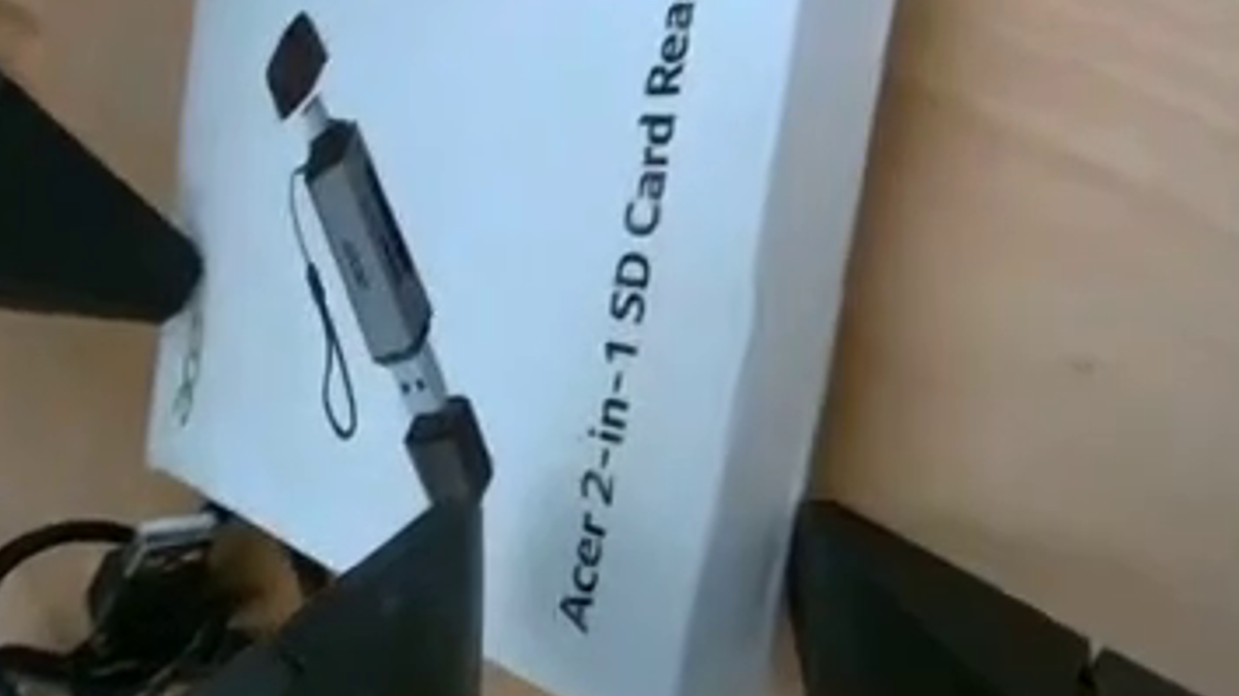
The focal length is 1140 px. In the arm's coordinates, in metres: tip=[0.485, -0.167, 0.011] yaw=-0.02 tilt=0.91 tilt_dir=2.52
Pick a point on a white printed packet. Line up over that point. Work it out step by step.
White printed packet: pixel (537, 145)
Going straight down, the gripper lands at: (616, 567)
Error right in the image: about -0.003 m
Error up in the image: about 0.041 m
Image right, in the arm's axes = (cos(yaw), sin(yaw)) = (cos(-0.02), sin(-0.02)) = (1.000, -0.020)
Image up, in the arm's axes = (-sin(yaw), cos(yaw)) = (0.020, 1.000)
Move = error right * image right + error up * image up = -0.003 * (1.000, -0.020) + 0.041 * (0.020, 1.000) = (-0.002, 0.041) m
New position = tip + move = (0.485, -0.167) + (-0.002, 0.041) = (0.483, -0.126) m
Length of the move = sqrt((-0.002)^2 + 0.041^2) = 0.041 m
Lined up already (within 0.02 m)? 0.041 >= 0.02, so no
